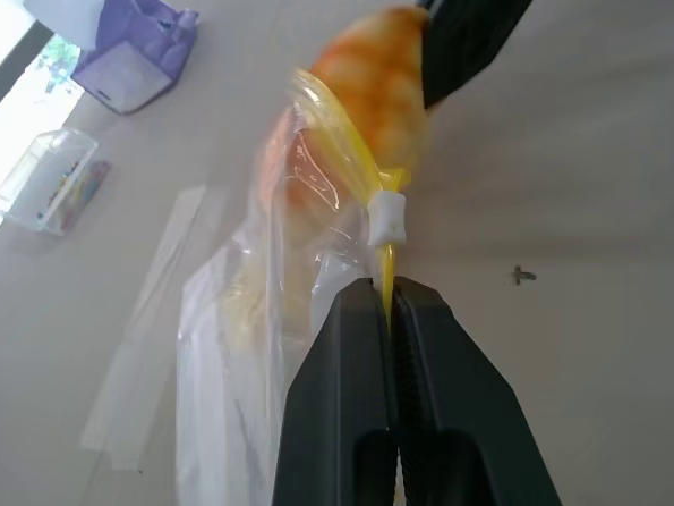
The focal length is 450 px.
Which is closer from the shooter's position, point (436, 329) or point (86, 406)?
point (436, 329)

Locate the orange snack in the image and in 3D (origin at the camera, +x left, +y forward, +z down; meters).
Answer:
(368, 83), at (-0.009, 0.125, -0.047)

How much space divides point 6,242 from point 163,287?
0.38 meters

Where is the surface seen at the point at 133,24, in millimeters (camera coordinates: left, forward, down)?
(214, 465, -240)

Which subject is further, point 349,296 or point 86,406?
point 86,406

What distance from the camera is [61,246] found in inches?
17.30

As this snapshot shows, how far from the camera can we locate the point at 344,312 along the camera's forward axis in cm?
7.9

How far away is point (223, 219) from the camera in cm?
29.4

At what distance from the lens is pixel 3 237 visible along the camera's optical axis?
1.825 feet

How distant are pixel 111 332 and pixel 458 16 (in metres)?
0.28

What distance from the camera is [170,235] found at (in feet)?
1.07

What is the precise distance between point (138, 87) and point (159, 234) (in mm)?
247

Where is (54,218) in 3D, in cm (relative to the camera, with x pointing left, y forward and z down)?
(26.9, 42.2, -3.3)

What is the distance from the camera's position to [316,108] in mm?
121

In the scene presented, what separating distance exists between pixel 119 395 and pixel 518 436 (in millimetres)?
261

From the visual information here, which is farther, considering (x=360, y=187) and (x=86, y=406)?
(x=86, y=406)

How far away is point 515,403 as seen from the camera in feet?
0.21

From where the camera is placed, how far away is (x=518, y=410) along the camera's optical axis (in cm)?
6.3
